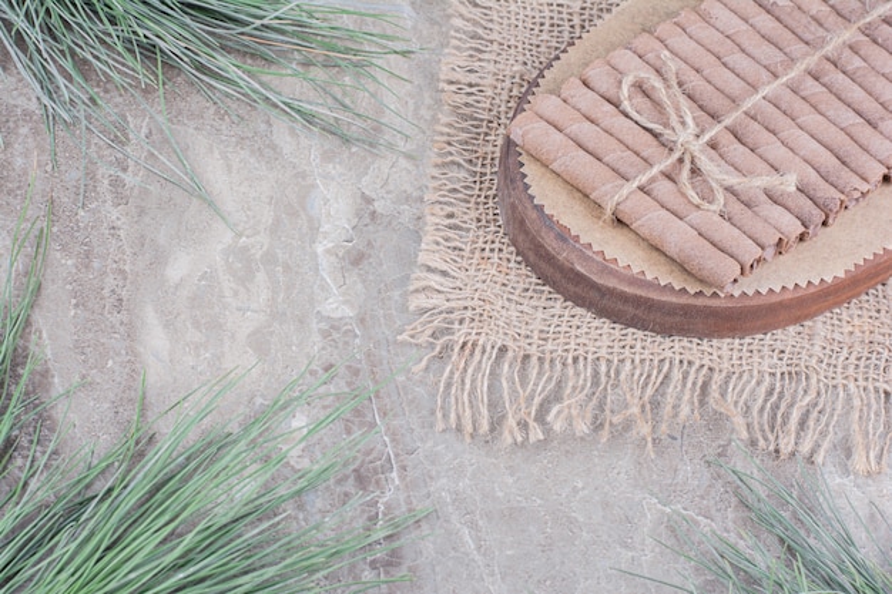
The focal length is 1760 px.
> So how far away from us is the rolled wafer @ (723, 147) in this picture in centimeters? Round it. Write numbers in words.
seventy-nine centimetres
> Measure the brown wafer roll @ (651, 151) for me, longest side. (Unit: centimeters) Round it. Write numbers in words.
twelve centimetres
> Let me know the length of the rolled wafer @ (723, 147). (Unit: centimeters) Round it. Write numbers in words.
twelve centimetres
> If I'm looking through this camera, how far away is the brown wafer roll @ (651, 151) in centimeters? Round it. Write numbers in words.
seventy-eight centimetres
